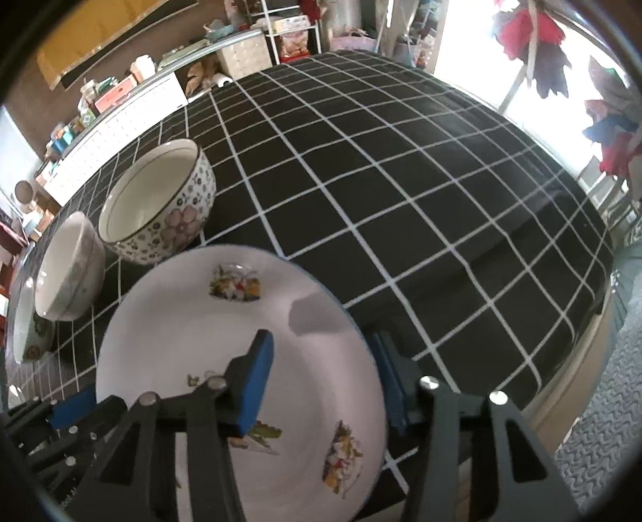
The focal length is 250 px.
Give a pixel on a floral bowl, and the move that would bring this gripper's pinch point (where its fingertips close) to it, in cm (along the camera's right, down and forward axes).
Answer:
(161, 201), offset (-13.2, -9.4, 3.2)

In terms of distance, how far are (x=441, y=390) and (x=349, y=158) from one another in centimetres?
18.7

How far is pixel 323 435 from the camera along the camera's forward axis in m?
0.10

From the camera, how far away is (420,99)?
0.772 feet

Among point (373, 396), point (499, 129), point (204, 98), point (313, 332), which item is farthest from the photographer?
point (204, 98)

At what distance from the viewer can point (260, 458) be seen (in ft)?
0.34

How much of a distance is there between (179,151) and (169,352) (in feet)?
0.51

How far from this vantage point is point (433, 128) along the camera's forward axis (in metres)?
0.20

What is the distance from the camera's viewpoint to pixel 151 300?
12.6 centimetres

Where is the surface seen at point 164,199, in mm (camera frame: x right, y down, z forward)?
(-127, -59, 161)

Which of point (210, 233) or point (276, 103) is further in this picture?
point (276, 103)

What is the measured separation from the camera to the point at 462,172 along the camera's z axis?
0.577 ft

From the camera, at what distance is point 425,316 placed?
131 mm

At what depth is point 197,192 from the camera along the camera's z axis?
0.450 feet

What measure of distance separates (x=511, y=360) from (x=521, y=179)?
175 millimetres

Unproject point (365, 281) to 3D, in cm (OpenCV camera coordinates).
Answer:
(2.6, 0.5, 14.6)

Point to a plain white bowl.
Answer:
(68, 269)

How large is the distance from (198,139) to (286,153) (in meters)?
0.14

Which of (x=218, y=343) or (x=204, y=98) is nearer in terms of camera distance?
(x=218, y=343)

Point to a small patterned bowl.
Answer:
(30, 333)
